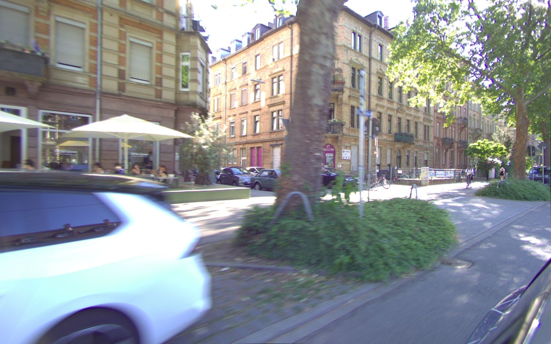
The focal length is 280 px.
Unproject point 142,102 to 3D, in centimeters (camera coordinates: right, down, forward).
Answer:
(-651, -323, 1435)

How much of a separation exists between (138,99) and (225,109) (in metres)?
24.1

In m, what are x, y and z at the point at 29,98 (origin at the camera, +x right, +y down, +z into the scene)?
(-9.95, -2.77, 11.68)

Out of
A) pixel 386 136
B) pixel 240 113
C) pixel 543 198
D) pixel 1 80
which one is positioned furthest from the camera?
pixel 240 113

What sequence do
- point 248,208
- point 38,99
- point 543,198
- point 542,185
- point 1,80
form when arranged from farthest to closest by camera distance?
point 542,185
point 543,198
point 38,99
point 1,80
point 248,208

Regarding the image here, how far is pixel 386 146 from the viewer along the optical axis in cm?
3046

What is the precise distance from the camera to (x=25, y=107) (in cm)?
1167

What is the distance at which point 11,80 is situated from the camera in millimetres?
10968

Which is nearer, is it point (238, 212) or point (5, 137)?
point (238, 212)

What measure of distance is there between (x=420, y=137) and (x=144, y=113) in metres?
33.1

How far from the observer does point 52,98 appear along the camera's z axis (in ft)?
40.0

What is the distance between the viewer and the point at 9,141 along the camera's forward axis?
50.7ft

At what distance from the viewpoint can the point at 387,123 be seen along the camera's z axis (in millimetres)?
30506

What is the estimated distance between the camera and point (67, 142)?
56.2 ft

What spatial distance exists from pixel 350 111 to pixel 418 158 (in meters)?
15.2

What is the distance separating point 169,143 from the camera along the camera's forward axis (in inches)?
605

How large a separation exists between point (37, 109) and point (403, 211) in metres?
14.3

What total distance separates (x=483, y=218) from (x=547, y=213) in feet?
10.7

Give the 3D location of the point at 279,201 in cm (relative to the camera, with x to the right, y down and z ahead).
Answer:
(14, 56, 498)

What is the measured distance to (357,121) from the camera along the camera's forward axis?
2793cm

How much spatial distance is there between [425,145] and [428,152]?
2479 mm

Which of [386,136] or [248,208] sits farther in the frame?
[386,136]

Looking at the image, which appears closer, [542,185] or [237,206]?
[237,206]
